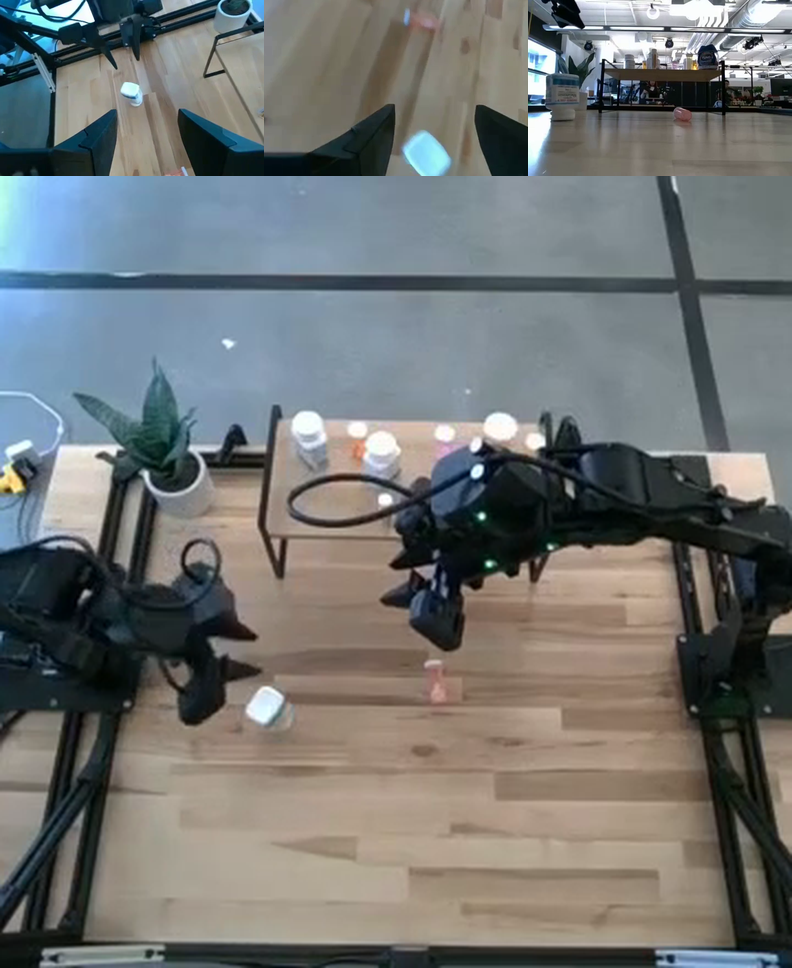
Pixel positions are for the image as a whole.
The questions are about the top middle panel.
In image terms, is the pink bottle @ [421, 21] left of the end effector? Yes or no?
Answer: Yes.
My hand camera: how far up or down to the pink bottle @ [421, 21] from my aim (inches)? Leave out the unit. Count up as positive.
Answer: +1.2
